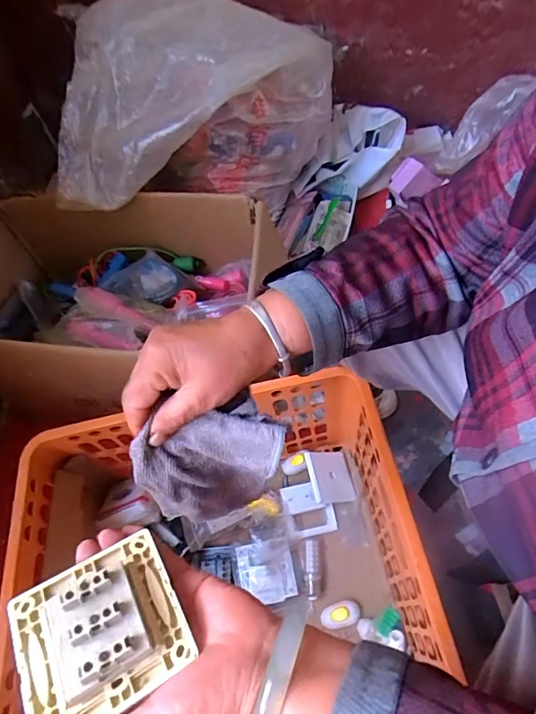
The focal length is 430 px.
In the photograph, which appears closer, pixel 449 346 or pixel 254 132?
pixel 449 346

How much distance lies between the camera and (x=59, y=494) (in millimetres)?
646

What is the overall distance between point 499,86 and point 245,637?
1194 millimetres

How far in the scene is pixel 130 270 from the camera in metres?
0.850

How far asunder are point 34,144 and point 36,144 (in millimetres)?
14

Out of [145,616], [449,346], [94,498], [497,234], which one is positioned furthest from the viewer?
[94,498]

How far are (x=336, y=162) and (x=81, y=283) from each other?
2.130ft

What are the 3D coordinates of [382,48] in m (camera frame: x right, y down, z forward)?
(0.278, -0.748, 1.016)

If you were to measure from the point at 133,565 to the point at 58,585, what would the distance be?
45 mm

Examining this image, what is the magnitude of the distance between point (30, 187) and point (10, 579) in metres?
1.096

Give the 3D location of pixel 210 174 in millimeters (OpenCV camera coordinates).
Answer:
(-116, -372, 879)

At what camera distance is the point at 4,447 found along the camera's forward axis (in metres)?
1.013

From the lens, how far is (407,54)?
1.031 metres

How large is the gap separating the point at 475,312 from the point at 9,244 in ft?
2.935

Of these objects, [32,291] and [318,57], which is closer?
[318,57]

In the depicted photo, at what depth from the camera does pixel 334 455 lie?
782 millimetres

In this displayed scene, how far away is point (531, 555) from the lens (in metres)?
0.260

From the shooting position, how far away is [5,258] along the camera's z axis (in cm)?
89.2

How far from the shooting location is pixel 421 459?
799mm

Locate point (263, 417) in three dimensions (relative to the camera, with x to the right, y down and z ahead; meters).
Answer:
(-0.003, 0.046, 0.338)

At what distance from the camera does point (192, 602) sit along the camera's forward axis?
286 millimetres

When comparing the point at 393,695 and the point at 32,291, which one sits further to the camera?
the point at 32,291

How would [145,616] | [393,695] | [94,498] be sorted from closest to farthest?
1. [393,695]
2. [145,616]
3. [94,498]
